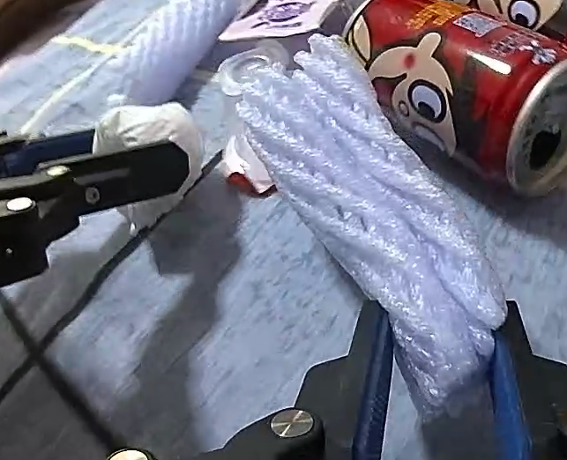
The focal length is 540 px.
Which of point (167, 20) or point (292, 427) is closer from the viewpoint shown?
point (292, 427)

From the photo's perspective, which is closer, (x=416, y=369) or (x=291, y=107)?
(x=416, y=369)

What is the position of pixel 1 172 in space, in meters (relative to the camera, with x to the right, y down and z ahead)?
(-0.113, -0.019, 0.192)

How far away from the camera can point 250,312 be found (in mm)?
175

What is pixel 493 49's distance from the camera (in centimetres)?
14.4

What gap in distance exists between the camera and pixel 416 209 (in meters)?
0.12

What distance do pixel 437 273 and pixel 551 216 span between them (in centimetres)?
6.8

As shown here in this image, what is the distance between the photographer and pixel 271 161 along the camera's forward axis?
150mm

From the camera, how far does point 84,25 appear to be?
0.41 meters

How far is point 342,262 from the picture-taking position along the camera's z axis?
5.07 inches

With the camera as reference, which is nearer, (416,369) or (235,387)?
(416,369)

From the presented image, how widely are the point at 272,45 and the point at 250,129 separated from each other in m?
0.07

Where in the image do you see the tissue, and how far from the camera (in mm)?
(147,122), 190 mm

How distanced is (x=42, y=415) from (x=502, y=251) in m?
0.17

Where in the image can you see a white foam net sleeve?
[368,192]

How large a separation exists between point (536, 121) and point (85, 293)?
17.4cm

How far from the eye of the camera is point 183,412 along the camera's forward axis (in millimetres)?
159

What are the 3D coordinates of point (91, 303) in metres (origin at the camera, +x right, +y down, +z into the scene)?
(-0.076, 0.029, 0.202)

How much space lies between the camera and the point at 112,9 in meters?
0.41
